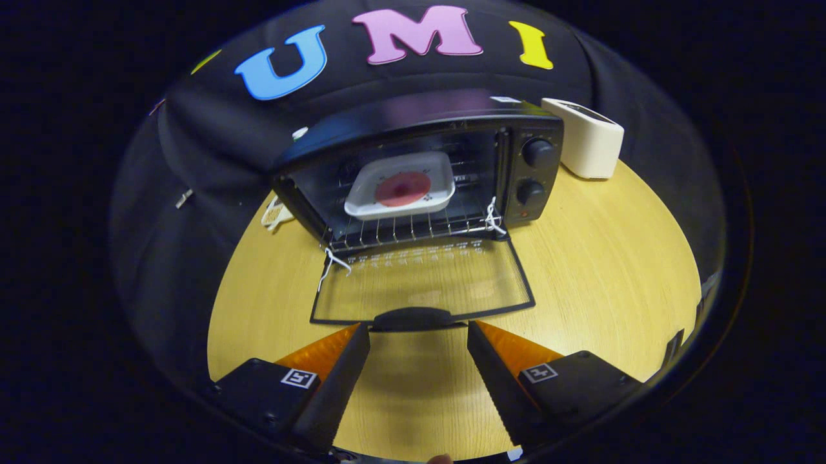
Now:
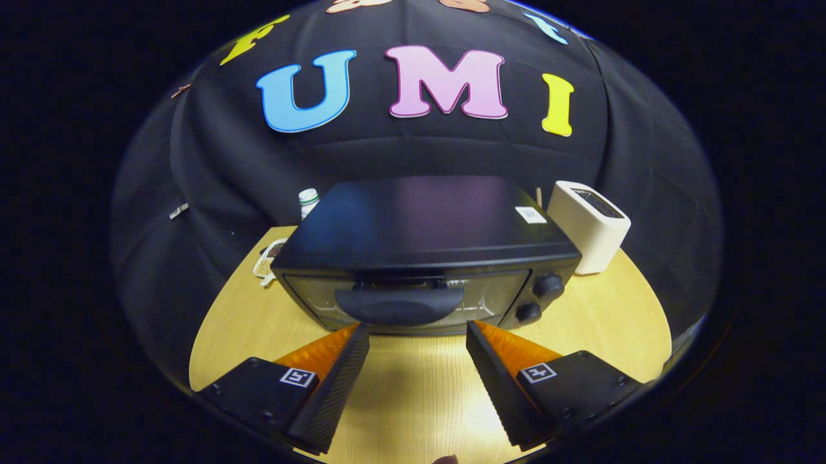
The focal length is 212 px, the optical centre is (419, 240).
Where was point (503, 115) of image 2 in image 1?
[479, 51]
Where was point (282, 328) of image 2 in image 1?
[290, 267]
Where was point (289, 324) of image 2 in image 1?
[296, 259]
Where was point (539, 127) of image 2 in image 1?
[519, 61]
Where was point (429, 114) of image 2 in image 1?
[406, 58]
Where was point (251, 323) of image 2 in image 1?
[260, 274]
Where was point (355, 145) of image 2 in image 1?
[340, 95]
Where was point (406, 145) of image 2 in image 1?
[390, 86]
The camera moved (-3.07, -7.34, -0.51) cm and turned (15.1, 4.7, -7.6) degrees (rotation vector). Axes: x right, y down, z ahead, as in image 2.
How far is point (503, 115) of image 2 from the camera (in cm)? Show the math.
Same point in image 1: (479, 51)
Lens distortion: too large to triangulate
Depth ≈ 56.5 cm
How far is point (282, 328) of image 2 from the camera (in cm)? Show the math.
Same point in image 1: (290, 267)
Lens distortion: too large to triangulate
Depth ≈ 29.7 cm
